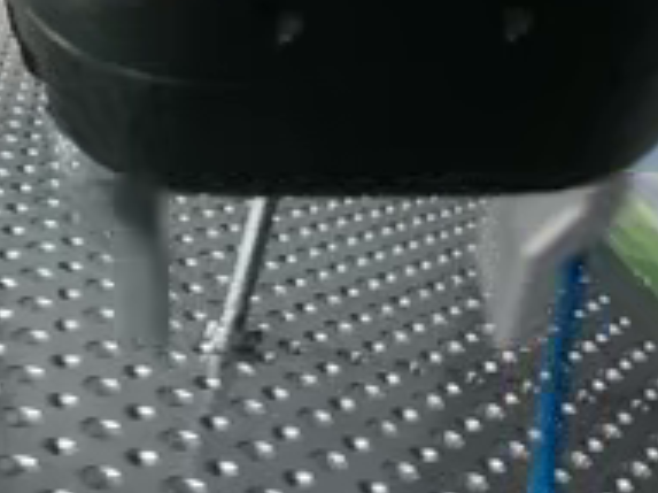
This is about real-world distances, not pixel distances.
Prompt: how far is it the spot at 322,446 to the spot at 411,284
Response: 135mm.

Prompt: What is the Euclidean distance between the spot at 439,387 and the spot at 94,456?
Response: 126mm.

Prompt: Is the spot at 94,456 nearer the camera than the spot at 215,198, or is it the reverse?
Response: The spot at 94,456.

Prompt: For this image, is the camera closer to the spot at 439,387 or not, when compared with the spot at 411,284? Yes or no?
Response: Yes.

